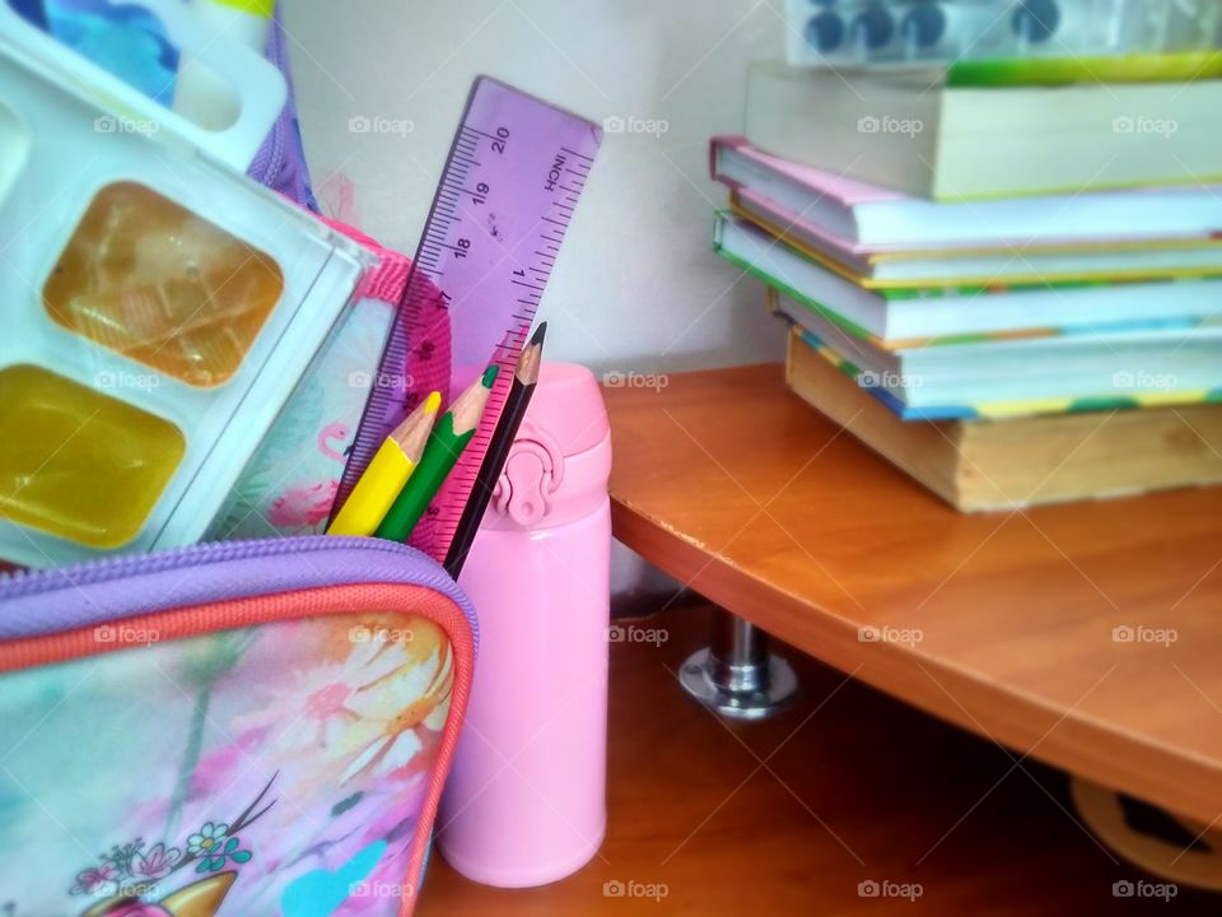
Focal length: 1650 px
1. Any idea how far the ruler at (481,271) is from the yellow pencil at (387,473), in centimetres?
That's roughly 5.5 centimetres.
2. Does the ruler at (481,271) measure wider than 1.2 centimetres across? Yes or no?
yes
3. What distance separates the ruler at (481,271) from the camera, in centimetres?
It's roughly 33.8 centimetres from the lens.
